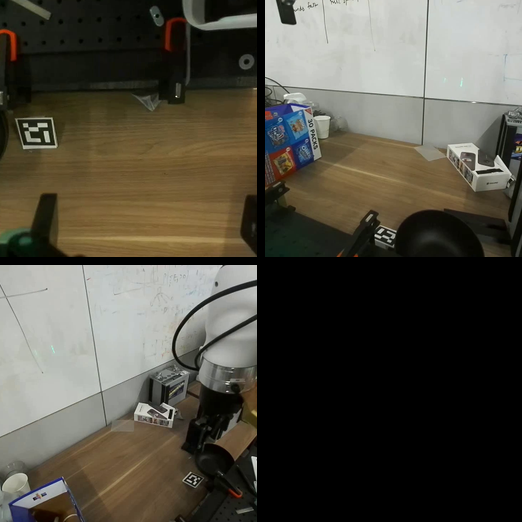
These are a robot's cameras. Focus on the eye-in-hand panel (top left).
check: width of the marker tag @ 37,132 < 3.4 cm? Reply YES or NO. NO.
